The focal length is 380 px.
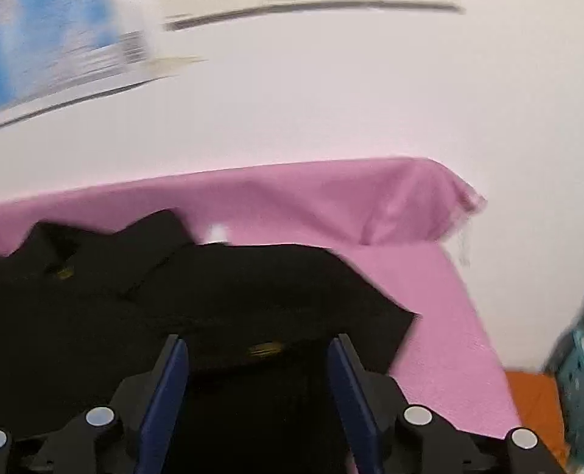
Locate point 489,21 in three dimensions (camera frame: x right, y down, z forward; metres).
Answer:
(0.180, -0.192, 0.262)

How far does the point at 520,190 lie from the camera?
1.199 feet

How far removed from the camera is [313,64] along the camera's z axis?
0.967ft

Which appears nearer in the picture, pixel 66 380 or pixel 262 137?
pixel 66 380

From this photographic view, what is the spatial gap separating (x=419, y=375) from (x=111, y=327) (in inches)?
7.85

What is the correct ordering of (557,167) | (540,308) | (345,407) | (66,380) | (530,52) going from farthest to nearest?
1. (540,308)
2. (557,167)
3. (530,52)
4. (66,380)
5. (345,407)

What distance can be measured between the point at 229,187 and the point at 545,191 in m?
0.356

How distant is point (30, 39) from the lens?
9.97 inches

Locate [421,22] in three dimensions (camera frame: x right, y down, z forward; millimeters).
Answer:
(114, -182, 269)

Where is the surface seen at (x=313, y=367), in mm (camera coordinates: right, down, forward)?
(12, 64, 178)

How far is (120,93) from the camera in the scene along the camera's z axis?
11.83 inches

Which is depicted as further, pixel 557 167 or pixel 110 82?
pixel 557 167

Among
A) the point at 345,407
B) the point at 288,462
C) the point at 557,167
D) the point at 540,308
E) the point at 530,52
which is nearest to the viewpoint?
the point at 345,407

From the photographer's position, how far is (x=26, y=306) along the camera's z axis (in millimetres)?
238

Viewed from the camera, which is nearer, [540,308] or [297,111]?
[297,111]

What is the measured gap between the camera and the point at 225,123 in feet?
1.068

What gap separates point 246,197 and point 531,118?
30.4 centimetres

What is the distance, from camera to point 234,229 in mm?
362

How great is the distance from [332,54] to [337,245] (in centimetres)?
17.8

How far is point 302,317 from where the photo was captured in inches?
8.50

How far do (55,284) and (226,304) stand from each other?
14.4 cm

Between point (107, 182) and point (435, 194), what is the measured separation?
331 mm

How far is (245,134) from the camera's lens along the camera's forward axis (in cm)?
33.3
